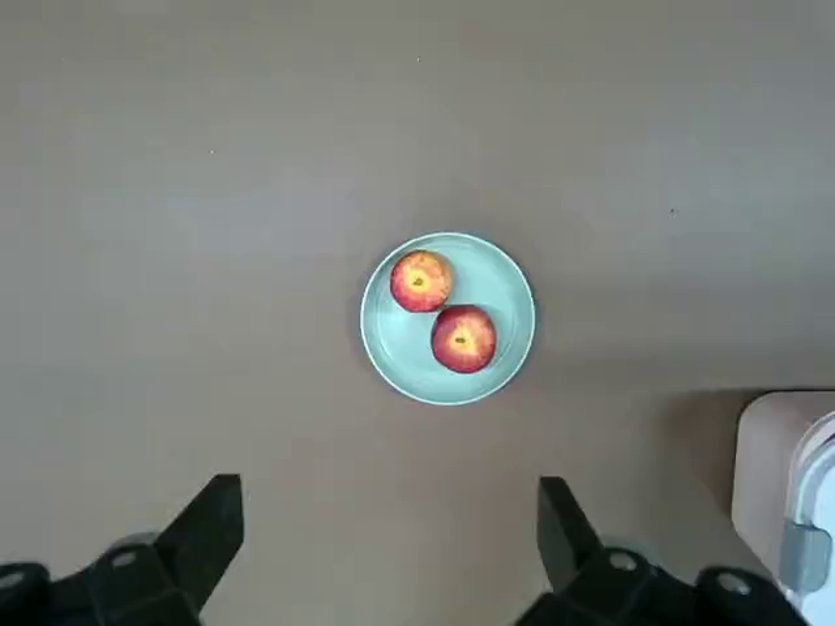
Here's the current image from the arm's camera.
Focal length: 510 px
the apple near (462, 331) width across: 0.070 m
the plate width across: 0.199 m
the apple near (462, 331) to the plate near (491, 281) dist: 0.086 m
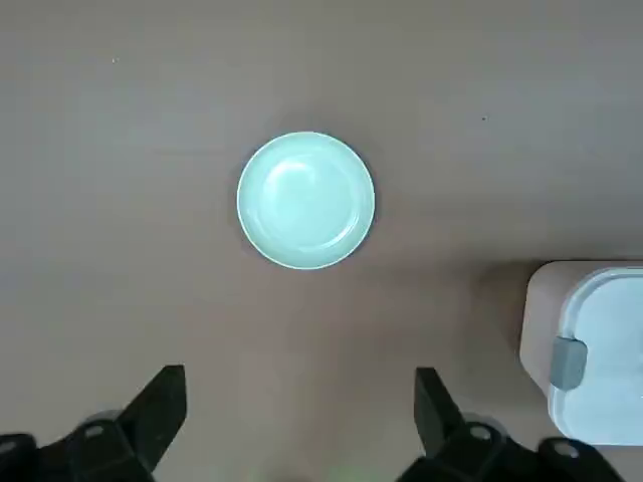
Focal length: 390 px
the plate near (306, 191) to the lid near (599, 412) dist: 0.484 m
